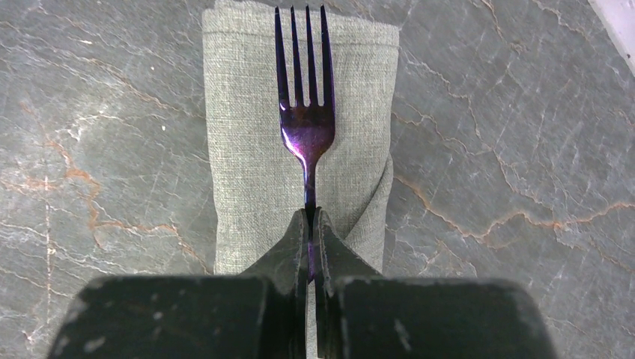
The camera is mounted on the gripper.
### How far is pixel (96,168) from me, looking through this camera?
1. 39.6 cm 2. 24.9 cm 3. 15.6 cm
3

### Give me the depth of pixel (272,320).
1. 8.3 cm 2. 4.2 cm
2

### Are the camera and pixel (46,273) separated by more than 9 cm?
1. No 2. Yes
2

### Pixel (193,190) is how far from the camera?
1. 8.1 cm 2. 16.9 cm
2

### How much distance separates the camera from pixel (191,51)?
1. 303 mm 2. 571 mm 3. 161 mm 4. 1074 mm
3

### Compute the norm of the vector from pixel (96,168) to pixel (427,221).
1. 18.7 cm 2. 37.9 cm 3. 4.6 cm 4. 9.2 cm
1

